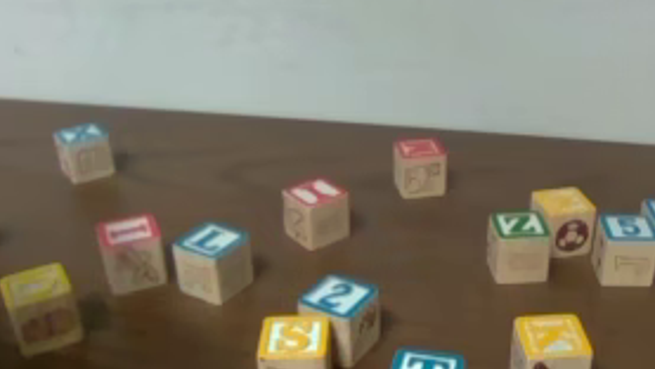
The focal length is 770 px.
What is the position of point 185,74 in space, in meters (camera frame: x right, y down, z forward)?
(-0.113, -0.089, 0.660)

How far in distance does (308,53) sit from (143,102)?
15.7cm

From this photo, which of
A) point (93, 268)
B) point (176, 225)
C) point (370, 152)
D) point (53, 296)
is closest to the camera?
point (53, 296)

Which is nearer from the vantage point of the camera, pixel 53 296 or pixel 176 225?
pixel 53 296

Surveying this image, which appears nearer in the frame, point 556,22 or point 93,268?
point 93,268

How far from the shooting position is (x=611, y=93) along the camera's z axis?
0.570 meters

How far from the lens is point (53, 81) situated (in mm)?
697

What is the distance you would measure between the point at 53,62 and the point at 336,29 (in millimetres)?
251

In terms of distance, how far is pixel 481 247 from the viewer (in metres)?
0.456

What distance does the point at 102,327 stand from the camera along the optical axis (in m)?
0.406

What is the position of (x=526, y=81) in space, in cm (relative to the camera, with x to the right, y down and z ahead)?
(15.3, -7.9, 58.3)

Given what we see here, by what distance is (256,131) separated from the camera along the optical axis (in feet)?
2.068

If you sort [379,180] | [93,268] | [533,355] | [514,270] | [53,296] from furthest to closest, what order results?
[379,180] > [93,268] > [514,270] > [53,296] > [533,355]

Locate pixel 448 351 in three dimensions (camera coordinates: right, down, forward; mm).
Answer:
(61, 83, 373)

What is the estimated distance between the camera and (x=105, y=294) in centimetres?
43.3

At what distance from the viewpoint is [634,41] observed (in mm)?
549

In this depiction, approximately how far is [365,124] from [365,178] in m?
0.100

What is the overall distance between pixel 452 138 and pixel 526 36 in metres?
0.095

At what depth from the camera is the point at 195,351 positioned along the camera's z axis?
0.385m

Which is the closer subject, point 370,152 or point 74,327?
point 74,327

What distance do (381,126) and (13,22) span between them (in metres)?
0.318

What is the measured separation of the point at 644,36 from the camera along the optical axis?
0.545m

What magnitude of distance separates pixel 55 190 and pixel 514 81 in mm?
340
